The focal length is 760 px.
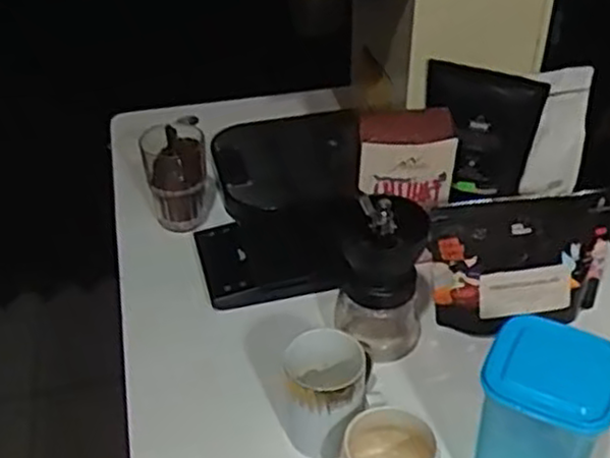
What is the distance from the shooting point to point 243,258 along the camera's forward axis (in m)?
0.888

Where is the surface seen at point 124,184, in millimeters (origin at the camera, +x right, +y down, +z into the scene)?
(-257, -63, 1079)

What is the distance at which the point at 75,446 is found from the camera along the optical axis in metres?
1.795

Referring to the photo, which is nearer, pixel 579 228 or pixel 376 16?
pixel 579 228

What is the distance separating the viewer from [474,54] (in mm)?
957

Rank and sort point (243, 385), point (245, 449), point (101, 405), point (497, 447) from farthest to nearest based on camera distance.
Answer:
1. point (101, 405)
2. point (243, 385)
3. point (245, 449)
4. point (497, 447)

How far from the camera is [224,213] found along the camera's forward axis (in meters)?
1.008

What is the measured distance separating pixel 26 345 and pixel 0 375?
9.8cm

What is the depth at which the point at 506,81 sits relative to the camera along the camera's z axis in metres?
0.863

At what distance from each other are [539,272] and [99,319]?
4.649 ft

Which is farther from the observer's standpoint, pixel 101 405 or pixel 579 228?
pixel 101 405

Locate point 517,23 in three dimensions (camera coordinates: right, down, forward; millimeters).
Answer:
(253, -244, 912)

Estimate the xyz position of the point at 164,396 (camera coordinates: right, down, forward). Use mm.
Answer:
(-153, 183, 831)

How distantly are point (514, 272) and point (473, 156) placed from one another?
17.6cm

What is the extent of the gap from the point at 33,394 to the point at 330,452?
56.67 inches

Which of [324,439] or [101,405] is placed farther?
[101,405]

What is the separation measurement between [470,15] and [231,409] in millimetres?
521

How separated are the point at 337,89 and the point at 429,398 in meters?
0.520

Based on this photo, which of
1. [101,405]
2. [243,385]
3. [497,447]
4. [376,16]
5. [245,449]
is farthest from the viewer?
[101,405]

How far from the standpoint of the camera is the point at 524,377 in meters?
0.593

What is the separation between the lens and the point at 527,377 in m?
0.592

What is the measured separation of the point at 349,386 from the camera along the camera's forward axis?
2.181ft

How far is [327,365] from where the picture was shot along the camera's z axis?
2.371 ft
